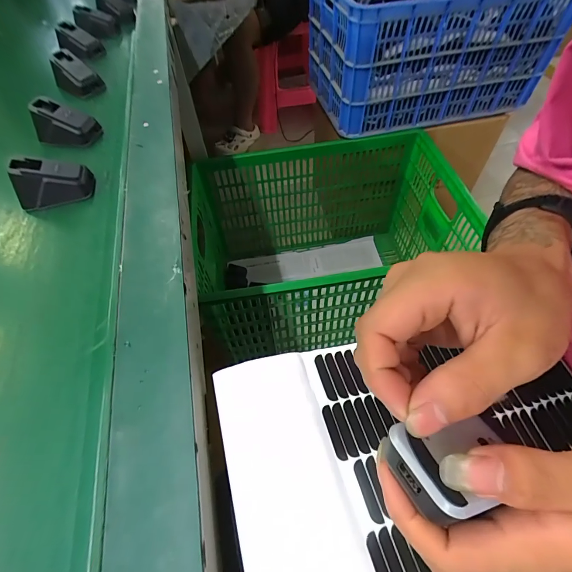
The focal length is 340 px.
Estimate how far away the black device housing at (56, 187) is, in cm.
33.9
